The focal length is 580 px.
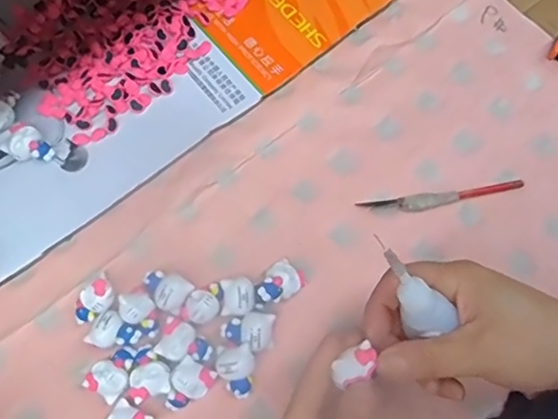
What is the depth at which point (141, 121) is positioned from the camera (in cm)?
43.7

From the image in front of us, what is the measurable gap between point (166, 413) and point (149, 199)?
0.489 feet

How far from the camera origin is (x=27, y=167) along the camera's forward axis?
1.403 feet

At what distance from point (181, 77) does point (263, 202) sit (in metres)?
0.119

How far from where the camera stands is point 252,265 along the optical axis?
1.348 ft

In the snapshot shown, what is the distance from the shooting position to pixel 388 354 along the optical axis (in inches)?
11.88

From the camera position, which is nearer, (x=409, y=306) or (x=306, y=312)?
(x=409, y=306)

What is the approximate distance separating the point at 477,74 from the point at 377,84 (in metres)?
0.083

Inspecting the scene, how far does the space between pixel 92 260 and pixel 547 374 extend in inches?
11.70

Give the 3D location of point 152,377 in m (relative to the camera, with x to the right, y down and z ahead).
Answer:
(-0.080, 0.107, 0.367)

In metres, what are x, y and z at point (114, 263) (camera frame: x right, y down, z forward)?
(-0.117, 0.038, 0.410)

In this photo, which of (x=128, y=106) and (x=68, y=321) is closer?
(x=68, y=321)

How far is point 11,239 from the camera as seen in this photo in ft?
1.338

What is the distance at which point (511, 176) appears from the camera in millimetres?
427

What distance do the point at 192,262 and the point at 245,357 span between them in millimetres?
82

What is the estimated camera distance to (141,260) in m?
0.412

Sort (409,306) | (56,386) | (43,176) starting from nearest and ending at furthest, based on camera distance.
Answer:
(409,306) < (56,386) < (43,176)

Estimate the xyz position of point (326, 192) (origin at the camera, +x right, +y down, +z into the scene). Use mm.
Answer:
(36, -13, 429)

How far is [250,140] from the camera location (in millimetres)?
439

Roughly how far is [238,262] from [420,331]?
154mm

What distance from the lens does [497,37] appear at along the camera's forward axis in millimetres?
472

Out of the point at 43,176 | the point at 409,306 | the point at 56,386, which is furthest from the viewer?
the point at 43,176
